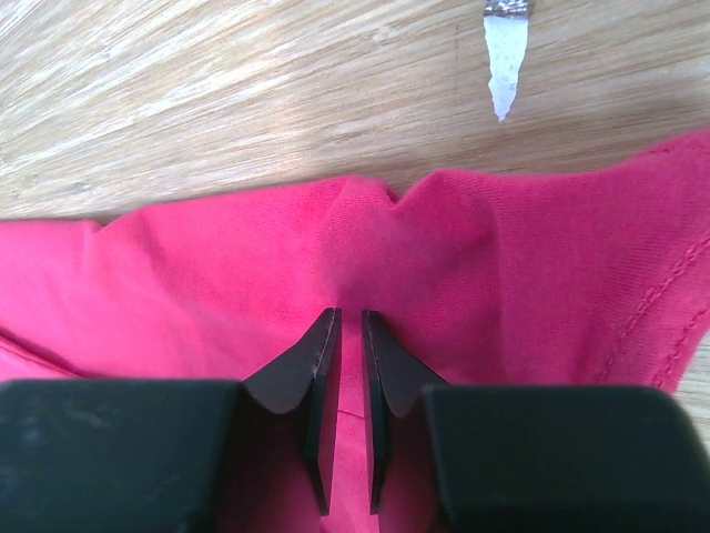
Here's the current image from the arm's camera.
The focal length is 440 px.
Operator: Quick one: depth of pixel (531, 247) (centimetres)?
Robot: 10.9
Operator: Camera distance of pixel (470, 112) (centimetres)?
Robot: 11.4
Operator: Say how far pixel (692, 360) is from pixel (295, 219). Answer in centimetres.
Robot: 12.0
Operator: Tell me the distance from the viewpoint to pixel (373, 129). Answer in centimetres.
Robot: 13.1
